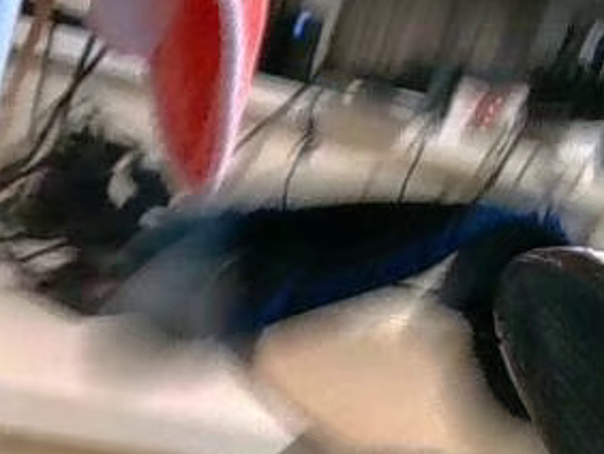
Estimate the distance between the camera and point x=555, y=251. Answer in cm. A rough figure will do. Answer: About 10 centimetres.
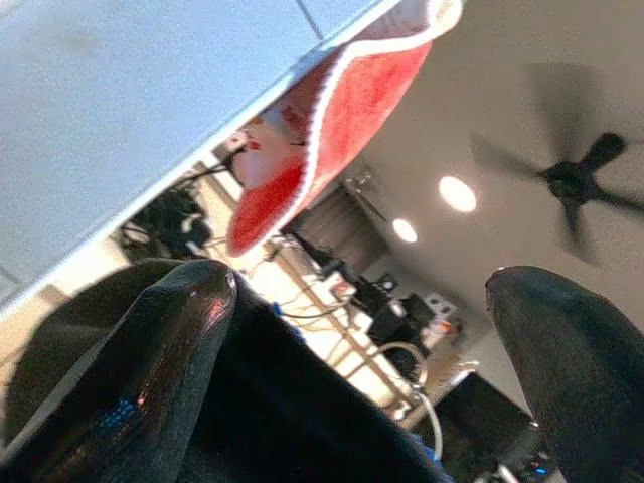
Estimate the distance between the camera and point x=529, y=292. Answer in cm. A rough figure will do. Answer: About 8 centimetres.
